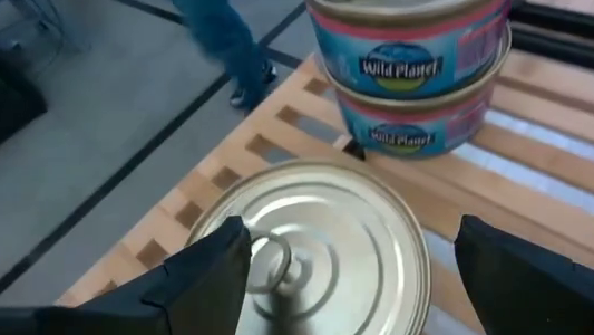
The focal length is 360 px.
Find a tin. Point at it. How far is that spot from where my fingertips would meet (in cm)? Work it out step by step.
Where the fingertips would meet: at (352, 236), depth ≈ 11.0 cm
Tin: at (410, 29), depth ≈ 12.0 cm
Forward = object depth - fingertip depth = 12.0 - 11.0 = 1.0 cm
Right of the fingertips ≈ 2.1 cm
Down from the fingertips ≈ -6.7 cm
Distance = √(forward² + right² + down²) = √(1.0² + 2.1² + (-6.7)²) = 7.1 cm
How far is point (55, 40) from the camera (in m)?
2.42
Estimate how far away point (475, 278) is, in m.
0.09
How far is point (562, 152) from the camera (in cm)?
16.7
